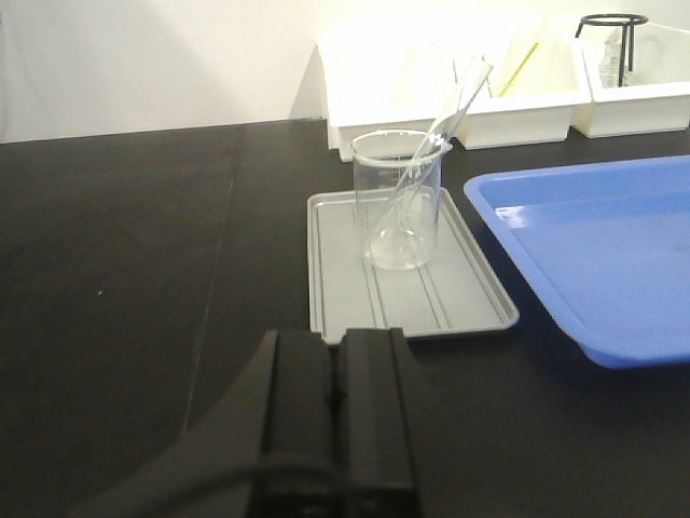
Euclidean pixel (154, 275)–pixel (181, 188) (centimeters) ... 19
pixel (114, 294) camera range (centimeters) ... 44
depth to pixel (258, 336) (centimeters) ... 38
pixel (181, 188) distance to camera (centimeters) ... 63
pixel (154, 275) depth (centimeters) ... 46
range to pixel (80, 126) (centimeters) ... 82
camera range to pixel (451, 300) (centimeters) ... 40
